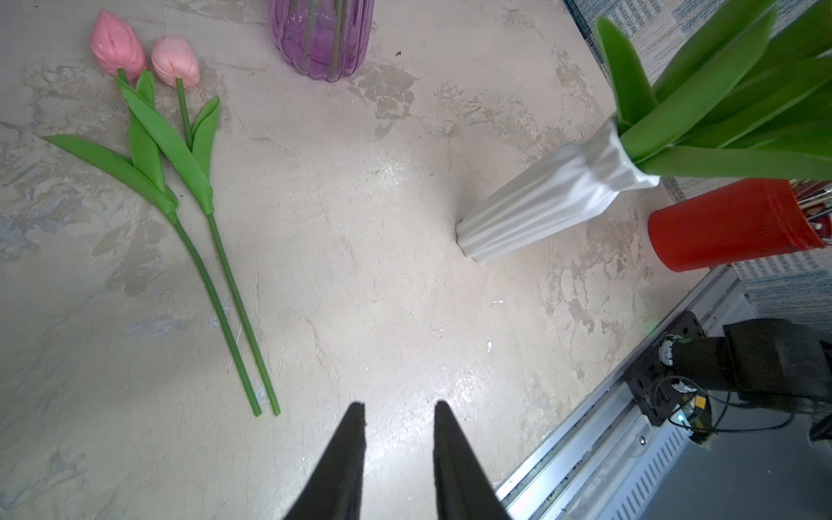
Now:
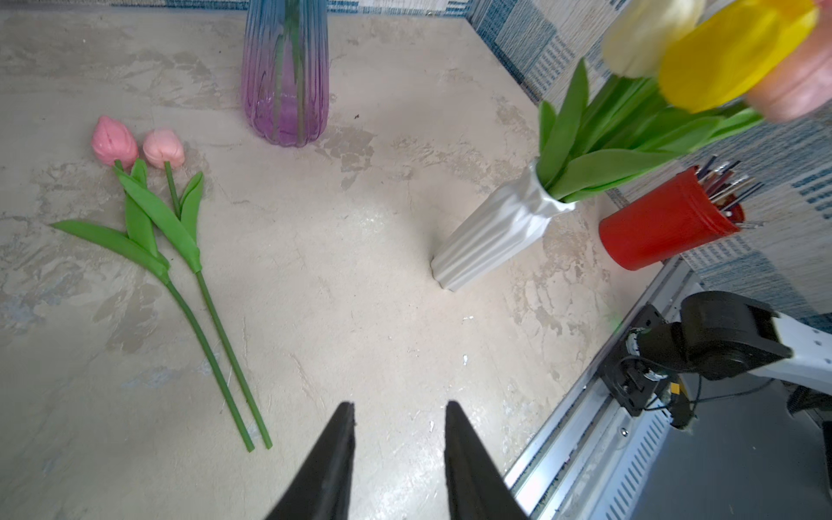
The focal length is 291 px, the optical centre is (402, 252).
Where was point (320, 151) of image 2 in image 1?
[354, 89]
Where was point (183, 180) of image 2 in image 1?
[196, 105]
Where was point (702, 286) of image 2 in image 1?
[747, 299]
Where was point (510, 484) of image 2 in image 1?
[518, 478]
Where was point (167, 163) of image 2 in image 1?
[179, 80]
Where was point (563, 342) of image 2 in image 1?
[593, 340]
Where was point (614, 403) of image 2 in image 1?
[636, 410]
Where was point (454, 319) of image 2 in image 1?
[482, 301]
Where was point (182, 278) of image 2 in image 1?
[191, 219]
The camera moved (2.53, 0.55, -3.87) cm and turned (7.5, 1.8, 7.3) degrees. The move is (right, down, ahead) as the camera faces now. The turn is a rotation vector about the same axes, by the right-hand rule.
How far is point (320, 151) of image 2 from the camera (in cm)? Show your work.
In image 1: (354, 89)
Lens distortion: small, but non-square pixels can throw off triangulation
Depth by eye ≈ 40.8 cm
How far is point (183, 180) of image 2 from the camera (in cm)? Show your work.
In image 1: (196, 105)
Lens distortion: small, but non-square pixels can throw off triangulation
Depth by eye ≈ 32.5 cm
